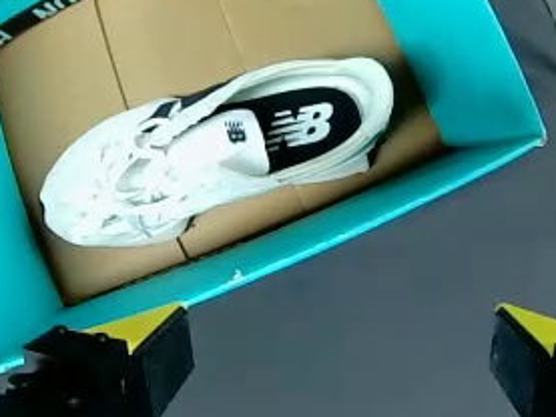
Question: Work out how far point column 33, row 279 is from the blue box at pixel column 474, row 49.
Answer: about 0.401 m

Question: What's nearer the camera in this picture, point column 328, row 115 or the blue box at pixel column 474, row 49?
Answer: the blue box at pixel column 474, row 49

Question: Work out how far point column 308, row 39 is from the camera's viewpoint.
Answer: about 0.356 m

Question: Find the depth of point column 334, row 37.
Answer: about 0.355 m

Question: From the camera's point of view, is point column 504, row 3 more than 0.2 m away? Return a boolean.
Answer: true

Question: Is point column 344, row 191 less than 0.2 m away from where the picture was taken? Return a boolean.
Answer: false

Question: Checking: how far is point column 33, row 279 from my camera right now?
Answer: about 0.331 m

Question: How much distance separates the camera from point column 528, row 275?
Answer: about 0.377 m

